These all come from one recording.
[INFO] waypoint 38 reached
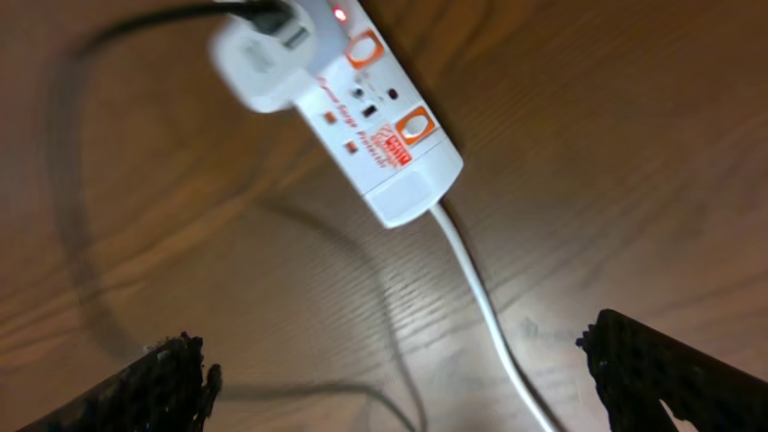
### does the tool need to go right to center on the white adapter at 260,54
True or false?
False

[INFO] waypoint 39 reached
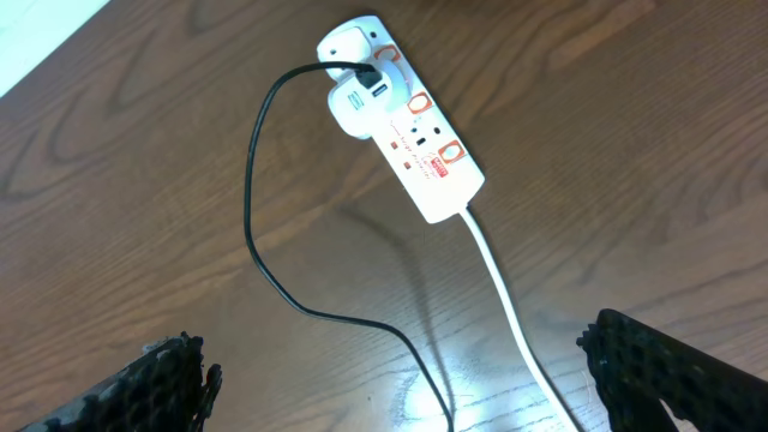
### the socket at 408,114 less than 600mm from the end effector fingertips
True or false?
True

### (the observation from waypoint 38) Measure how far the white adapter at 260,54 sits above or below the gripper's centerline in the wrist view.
63mm up

